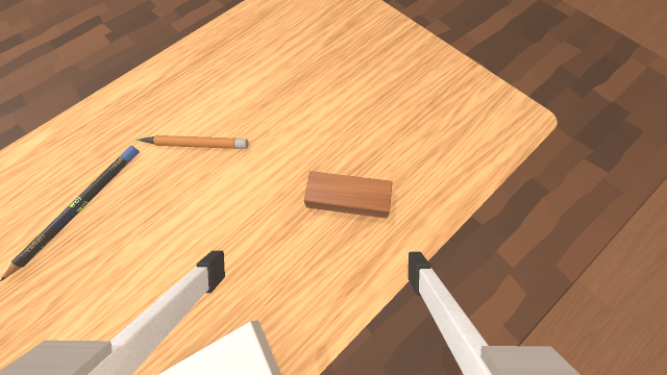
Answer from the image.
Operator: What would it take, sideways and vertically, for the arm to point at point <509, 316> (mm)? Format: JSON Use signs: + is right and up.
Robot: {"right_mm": 137, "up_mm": -77}
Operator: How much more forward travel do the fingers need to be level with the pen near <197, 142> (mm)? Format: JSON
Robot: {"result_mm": 163}
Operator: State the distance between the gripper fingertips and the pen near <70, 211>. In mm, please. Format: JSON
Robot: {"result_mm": 261}
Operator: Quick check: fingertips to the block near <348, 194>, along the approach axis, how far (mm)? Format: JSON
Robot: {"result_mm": 122}
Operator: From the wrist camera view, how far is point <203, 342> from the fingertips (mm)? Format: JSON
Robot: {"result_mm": 158}
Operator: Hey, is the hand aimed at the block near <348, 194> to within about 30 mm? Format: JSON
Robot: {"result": true}
